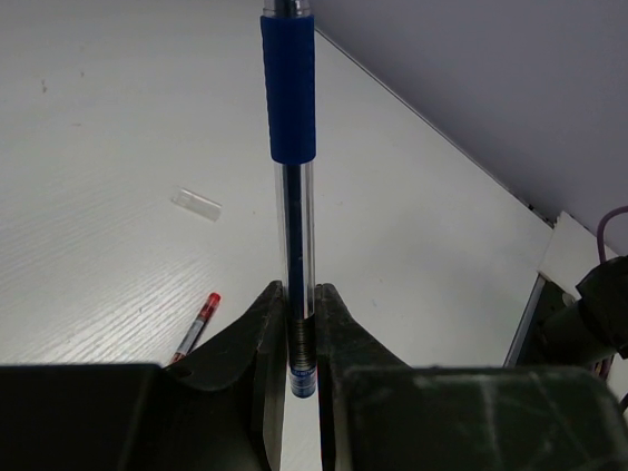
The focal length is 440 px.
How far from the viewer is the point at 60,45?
457 millimetres

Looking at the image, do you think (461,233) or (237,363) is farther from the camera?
(461,233)

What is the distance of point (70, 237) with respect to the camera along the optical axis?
0.33 metres

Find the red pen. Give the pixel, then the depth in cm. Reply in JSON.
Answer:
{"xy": [194, 326], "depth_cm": 32.7}

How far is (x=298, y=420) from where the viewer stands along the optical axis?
0.32 metres

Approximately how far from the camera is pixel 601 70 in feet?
1.90

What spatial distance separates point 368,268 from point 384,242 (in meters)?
0.05

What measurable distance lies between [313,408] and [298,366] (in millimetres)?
217

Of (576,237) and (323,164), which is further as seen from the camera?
(576,237)

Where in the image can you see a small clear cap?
(198, 203)

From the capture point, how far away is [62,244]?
32.8 centimetres

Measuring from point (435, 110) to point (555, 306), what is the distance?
37.2 centimetres

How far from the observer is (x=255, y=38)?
631mm

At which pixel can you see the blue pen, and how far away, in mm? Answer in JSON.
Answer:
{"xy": [288, 92], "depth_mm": 89}

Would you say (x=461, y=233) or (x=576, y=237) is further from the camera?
(x=576, y=237)

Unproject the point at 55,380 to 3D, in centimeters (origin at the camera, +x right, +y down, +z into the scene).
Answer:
(-2.0, 1.1, 3.4)

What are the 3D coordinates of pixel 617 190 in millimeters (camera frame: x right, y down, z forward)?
(447, -66, 631)

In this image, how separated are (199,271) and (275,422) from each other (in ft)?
0.88

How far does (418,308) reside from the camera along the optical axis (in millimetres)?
437

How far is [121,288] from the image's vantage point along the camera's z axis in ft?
1.07
